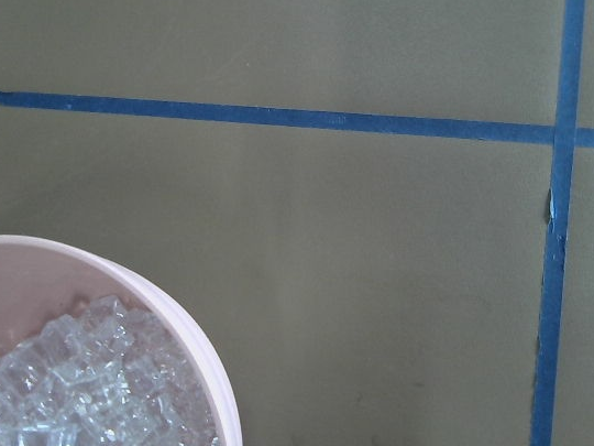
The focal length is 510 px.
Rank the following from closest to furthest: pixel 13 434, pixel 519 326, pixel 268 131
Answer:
pixel 13 434 < pixel 519 326 < pixel 268 131

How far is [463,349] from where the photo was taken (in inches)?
10.69

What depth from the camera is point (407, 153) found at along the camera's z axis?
28.1cm

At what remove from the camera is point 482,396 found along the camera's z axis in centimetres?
26.9

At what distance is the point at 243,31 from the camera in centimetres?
30.0

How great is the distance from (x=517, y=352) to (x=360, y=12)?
8.11 inches

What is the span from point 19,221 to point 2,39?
12.0cm

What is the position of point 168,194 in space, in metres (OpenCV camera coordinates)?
(-0.076, -0.017, 0.303)

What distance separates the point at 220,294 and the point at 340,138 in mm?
113

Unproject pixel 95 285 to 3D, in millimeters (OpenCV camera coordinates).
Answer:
(-109, 34, 278)

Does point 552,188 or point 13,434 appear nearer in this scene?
point 13,434

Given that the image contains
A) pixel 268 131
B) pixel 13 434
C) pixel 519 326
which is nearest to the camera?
pixel 13 434

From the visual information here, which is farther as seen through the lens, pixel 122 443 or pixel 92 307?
pixel 92 307

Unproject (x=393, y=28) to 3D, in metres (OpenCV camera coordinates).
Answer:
(0.055, -0.111, 0.285)

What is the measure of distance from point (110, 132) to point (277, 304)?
0.146 meters

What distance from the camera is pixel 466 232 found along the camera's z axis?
0.274m

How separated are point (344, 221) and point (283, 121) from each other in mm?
68

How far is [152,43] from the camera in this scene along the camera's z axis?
1.016 feet

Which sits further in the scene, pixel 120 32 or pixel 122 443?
pixel 120 32

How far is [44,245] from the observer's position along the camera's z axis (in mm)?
209

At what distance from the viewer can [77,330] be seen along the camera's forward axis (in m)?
0.265

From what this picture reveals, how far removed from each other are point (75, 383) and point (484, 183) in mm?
231

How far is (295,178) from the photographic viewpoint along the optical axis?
0.954 ft
